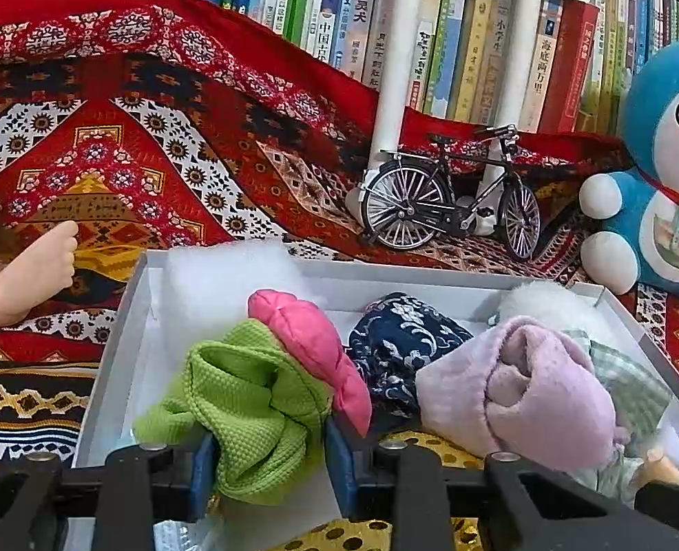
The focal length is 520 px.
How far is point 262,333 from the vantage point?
0.149 metres

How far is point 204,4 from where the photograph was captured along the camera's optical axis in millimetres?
306

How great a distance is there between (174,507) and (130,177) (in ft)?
0.927

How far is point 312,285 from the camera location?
27.9cm

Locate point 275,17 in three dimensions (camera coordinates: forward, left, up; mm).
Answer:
(342, 42, 190)

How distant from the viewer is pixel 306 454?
0.478 ft

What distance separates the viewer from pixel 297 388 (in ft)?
0.471

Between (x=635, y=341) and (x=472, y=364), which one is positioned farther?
(x=635, y=341)

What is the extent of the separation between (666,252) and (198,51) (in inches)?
16.11

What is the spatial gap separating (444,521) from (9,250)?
0.665 ft

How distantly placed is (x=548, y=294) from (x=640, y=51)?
0.394m

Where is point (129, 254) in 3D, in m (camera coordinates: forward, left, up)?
(0.303, 0.131, 0.014)

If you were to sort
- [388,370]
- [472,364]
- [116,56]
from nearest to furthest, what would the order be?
[472,364] < [388,370] < [116,56]

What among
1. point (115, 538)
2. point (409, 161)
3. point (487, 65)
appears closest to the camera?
point (115, 538)

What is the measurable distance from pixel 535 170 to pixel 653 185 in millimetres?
112

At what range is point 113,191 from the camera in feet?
1.047

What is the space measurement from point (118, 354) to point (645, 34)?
1.968 ft

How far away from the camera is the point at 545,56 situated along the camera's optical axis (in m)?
0.427

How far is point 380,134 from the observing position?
1.251ft

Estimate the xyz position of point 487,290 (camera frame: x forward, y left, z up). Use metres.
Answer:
(0.303, -0.090, -0.008)

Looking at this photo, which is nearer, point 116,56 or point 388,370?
point 388,370

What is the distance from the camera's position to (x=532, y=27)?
0.370 metres
